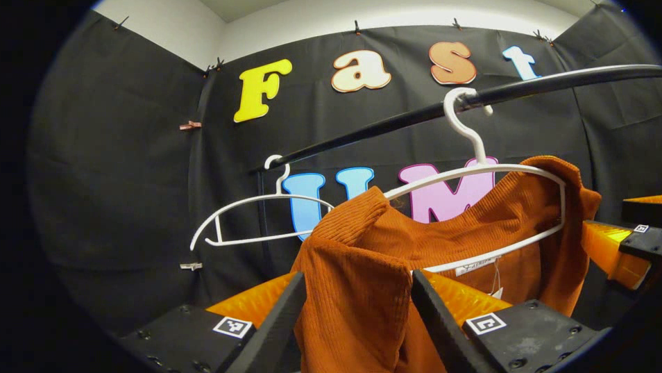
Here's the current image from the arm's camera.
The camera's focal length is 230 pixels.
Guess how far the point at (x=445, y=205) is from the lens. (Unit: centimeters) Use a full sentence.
From the lens, the point at (x=445, y=205) is about 67.0 cm away.
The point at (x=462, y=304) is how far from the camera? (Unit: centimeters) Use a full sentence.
The picture puts the point at (x=462, y=304) at a depth of 8.8 cm.
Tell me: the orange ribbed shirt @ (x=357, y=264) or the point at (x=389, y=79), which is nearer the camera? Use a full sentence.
Measured from the camera, the closer of the orange ribbed shirt @ (x=357, y=264) and the point at (x=389, y=79) is the orange ribbed shirt @ (x=357, y=264).
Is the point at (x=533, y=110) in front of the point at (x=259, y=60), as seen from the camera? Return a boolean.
true
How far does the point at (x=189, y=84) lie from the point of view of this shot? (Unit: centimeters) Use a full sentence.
In camera coordinates, the point at (x=189, y=84) has a depth of 90.7 cm.
